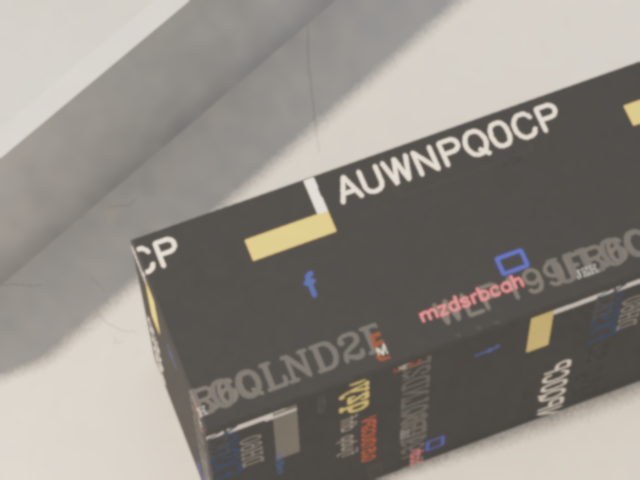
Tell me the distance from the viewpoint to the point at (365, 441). roughly 0.760 m
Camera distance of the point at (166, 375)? roughly 0.782 m
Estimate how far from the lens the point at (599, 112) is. roughly 0.744 m
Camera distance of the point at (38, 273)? roughly 0.827 m
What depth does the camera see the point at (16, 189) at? roughly 0.784 m
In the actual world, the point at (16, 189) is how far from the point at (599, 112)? roughly 0.182 m
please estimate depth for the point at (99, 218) roughly 0.835 m
